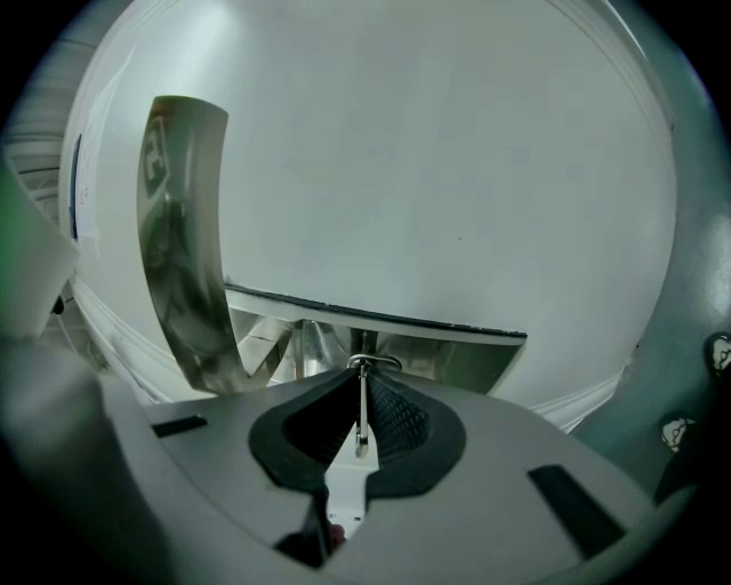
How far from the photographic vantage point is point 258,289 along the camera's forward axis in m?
0.106

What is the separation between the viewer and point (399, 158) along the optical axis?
3.02 inches

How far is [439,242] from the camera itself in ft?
0.298

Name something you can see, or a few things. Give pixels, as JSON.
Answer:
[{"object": "thin silver metal key", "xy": [363, 410]}, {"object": "silver lever handle", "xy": [183, 251]}, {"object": "small wire ring", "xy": [374, 361]}]

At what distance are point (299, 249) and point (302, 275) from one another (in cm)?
1.6

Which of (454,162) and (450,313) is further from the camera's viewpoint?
(450,313)

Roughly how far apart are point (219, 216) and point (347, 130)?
95mm

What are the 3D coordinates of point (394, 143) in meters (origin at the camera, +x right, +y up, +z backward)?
(0.015, 0.075, -0.074)

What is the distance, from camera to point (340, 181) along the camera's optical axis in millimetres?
82

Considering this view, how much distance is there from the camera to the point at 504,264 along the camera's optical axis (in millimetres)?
91

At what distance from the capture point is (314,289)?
0.104 metres

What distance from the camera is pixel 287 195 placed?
8.4cm

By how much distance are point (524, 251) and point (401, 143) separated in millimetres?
100

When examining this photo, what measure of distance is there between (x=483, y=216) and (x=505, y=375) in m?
0.143

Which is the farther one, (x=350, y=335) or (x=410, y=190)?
(x=350, y=335)

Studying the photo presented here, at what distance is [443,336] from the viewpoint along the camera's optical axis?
0.339 feet

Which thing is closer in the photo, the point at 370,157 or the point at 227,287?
the point at 370,157

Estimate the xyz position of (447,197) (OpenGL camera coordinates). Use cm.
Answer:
(4.4, 4.9, -8.2)
